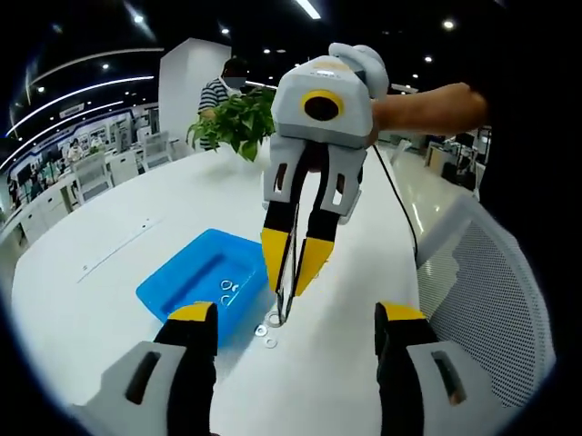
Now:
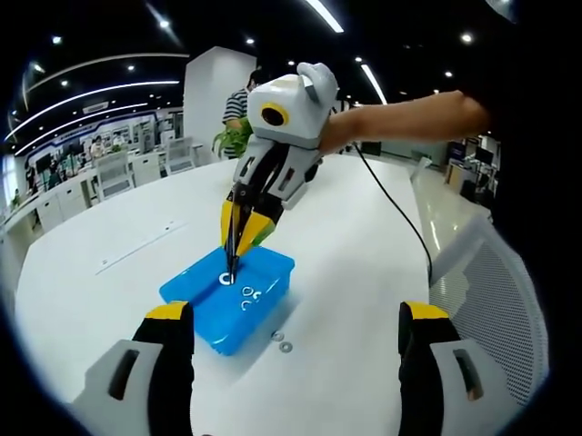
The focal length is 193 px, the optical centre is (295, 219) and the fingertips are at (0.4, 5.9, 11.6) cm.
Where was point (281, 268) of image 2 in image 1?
[257, 257]
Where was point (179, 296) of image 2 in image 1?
[157, 295]
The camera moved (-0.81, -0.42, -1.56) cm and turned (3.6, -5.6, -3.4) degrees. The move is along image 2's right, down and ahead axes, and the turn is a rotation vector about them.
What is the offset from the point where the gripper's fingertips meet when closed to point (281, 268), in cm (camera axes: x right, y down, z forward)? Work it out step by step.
In image 1: (257, 257)
Lens distortion: small
With the camera's turn undone = (257, 257) rotated by (-3.6, 5.6, 3.4) degrees = (273, 267)
Disparity in x = 273 - 281 = -8 px, too small to triangulate
Depth by eye ~ 29.0 cm
Right of the camera ~ -2.1 cm
Down from the camera ~ 7.6 cm
Offset = (right, down, depth) - fingertips = (-2.1, 7.6, 29.0) - (0.4, 5.9, 11.6) = (-2.5, 1.7, 17.4) cm
Would the fingertips close on that exact spot? no
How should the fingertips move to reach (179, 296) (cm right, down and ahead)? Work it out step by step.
In image 1: (157, 295)
Lens distortion: too large to triangulate
Depth by eye ~ 22.2 cm
Right of the camera ~ -16.5 cm
Down from the camera ~ 11.1 cm
Offset = (right, down, depth) - fingertips = (-16.5, 11.1, 22.2) - (0.4, 5.9, 11.6) = (-16.9, 5.2, 10.6) cm
Would the fingertips close on that exact spot? no
